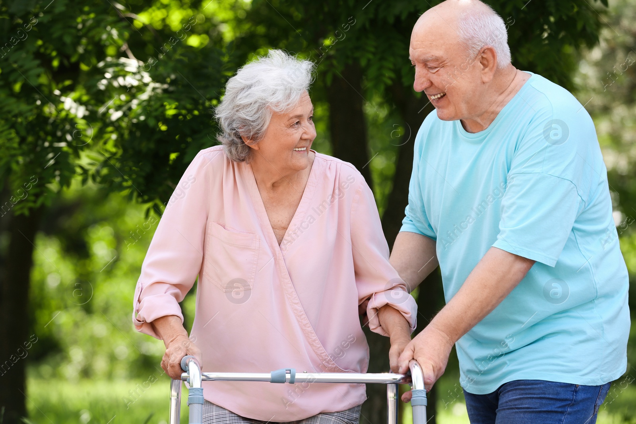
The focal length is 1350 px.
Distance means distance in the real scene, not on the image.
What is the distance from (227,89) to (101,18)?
3019 millimetres

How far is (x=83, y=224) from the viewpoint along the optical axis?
29344mm

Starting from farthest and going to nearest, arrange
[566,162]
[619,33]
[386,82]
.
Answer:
[619,33]
[386,82]
[566,162]

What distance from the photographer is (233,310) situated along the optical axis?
15.2ft

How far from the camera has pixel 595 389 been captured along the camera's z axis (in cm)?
405

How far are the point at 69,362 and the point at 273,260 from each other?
1245 inches

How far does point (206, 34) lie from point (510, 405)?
626 centimetres

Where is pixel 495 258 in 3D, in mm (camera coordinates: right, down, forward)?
(520, 137, 3934)

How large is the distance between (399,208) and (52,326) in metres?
26.2

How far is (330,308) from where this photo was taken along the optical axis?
15.8ft

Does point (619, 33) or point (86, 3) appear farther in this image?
point (619, 33)

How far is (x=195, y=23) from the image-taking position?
32.3 feet

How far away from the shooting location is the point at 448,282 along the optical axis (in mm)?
4762

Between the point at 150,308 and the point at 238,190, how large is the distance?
61 centimetres

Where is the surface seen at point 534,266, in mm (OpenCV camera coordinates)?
(664, 166, 4129)

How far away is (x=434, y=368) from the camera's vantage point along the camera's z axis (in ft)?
12.9

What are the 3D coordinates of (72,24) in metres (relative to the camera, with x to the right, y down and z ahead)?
(-1.40, -1.07, 7.68)

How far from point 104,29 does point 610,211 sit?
13.5 feet

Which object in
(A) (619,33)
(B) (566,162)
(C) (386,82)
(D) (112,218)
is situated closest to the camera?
(B) (566,162)

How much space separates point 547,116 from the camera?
407 cm

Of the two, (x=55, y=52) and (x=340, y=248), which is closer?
(x=340, y=248)

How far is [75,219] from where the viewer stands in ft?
98.7

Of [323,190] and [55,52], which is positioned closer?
[323,190]
